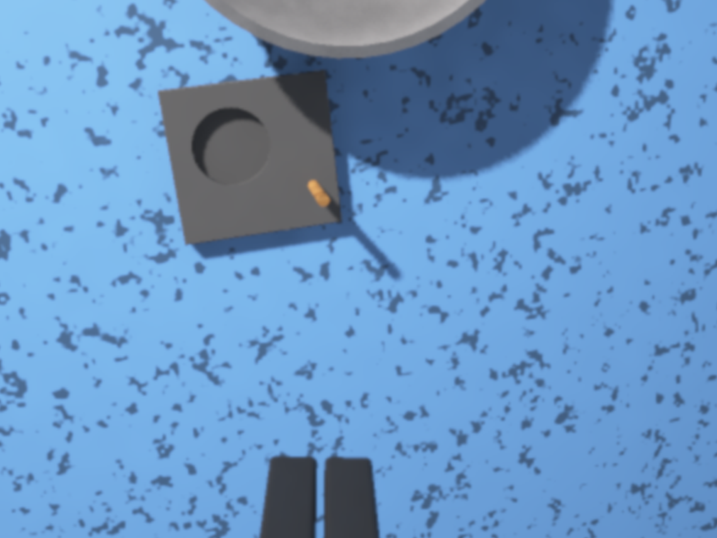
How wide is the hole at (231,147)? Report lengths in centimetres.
4
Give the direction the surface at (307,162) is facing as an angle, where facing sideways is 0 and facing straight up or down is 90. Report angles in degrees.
90
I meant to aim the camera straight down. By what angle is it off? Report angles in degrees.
22
